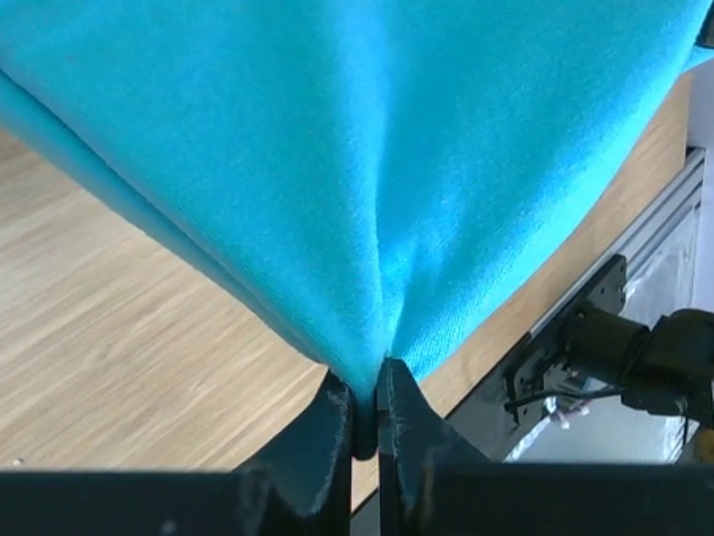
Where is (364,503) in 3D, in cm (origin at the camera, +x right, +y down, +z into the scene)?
(0.6, 16.5, 42.8)

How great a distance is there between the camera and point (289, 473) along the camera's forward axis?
0.077 meters

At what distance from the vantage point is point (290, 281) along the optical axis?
0.137 m

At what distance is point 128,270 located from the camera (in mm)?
263

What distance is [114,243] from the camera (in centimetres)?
25.6

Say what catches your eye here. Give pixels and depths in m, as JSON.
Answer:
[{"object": "cloth", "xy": [353, 115], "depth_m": 0.161}]

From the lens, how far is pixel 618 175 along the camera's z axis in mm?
569

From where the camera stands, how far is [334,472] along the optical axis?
0.257ft

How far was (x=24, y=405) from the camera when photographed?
248 mm

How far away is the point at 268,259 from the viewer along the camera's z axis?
0.457ft

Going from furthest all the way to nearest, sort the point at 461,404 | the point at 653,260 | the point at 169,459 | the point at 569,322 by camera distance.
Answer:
the point at 653,260
the point at 569,322
the point at 461,404
the point at 169,459

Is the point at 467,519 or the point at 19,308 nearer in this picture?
the point at 467,519

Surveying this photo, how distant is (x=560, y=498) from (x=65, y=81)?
0.166 metres

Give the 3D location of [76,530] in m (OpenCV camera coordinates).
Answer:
(-0.014, 0.013, 0.032)

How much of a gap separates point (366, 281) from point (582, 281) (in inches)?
19.10

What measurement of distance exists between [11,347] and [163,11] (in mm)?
143

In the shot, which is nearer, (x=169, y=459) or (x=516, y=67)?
(x=516, y=67)

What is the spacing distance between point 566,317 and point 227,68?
452 millimetres
